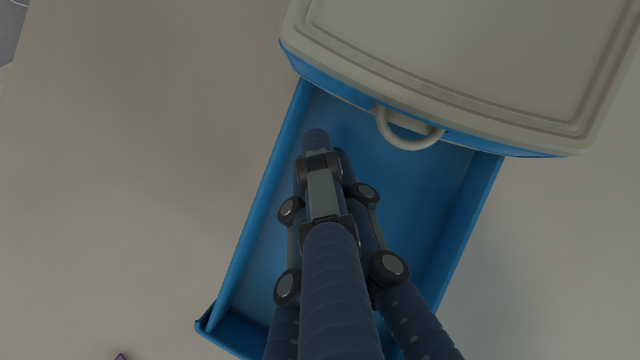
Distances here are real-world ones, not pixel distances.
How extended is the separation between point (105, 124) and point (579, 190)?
52.6 centimetres

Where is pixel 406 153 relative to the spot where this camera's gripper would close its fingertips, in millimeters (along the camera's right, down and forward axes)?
(67, -12, 84)

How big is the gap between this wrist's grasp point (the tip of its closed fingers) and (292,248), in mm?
54

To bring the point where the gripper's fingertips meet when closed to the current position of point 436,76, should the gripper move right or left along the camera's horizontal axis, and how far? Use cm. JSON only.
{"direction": "right", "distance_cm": 5.4}

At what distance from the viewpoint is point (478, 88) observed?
15.5cm

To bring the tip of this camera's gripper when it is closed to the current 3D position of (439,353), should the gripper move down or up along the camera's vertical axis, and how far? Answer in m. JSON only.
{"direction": "down", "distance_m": 0.059}

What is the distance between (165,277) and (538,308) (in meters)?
0.422

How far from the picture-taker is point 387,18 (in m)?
0.155

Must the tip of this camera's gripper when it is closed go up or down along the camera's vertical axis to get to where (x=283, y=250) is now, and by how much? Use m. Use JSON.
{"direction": "down", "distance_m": 0.065}

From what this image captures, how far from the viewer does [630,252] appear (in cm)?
35.8

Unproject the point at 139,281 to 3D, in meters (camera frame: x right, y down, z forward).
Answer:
(-0.211, 0.119, 0.390)

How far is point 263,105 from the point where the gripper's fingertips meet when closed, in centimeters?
21.4

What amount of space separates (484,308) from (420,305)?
319 mm

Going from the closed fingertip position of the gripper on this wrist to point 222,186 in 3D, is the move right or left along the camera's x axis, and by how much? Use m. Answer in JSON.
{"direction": "left", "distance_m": 0.110}

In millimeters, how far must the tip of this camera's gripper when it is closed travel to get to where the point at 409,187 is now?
112

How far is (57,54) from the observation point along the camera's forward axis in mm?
375

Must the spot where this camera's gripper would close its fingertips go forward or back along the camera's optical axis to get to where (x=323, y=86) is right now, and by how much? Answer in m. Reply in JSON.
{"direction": "forward", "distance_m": 0.033}

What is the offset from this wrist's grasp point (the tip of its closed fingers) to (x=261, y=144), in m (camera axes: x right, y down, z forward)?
(-0.065, -0.031, 0.194)

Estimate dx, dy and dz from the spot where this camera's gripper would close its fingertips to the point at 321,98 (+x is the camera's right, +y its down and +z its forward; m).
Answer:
(0.001, -0.055, 0.084)

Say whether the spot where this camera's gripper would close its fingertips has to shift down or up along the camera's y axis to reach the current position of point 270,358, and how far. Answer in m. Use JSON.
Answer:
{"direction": "down", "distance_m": 0.065}
